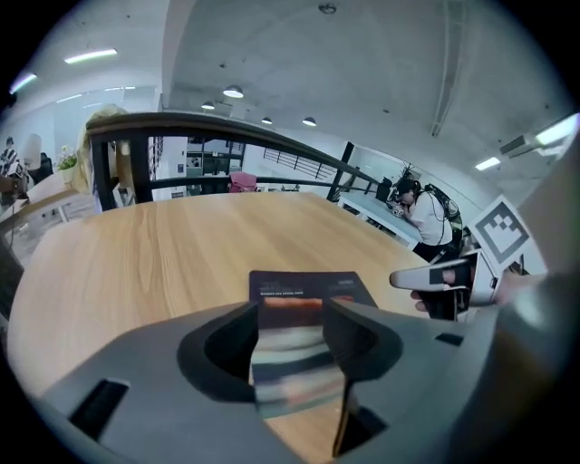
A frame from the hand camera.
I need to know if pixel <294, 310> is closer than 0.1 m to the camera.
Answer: no
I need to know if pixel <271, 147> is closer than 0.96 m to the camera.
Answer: yes
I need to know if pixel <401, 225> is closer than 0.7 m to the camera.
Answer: no
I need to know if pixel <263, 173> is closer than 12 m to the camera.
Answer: yes
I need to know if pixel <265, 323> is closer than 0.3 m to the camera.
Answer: yes
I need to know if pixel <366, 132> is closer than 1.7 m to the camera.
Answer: no
